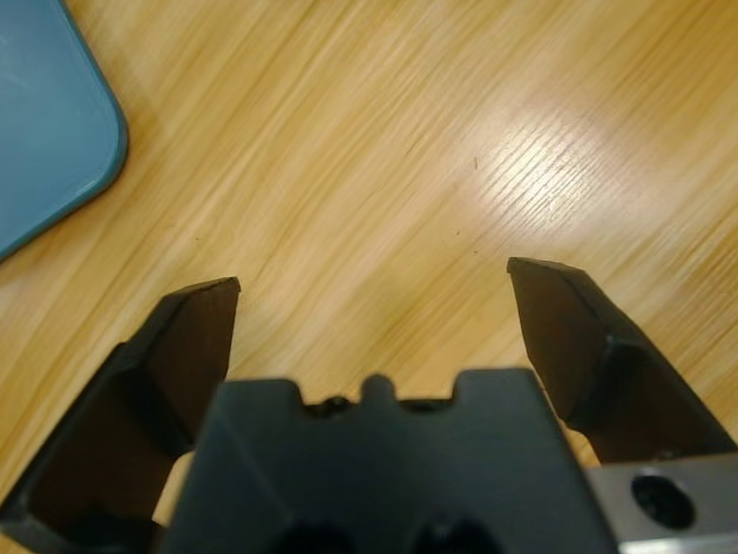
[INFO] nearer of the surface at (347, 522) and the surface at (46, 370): The surface at (347, 522)
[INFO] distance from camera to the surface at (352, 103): 18.6 centimetres
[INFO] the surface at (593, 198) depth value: 18.3 centimetres
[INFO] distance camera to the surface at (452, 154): 18.6 centimetres
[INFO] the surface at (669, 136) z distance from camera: 17.7 centimetres
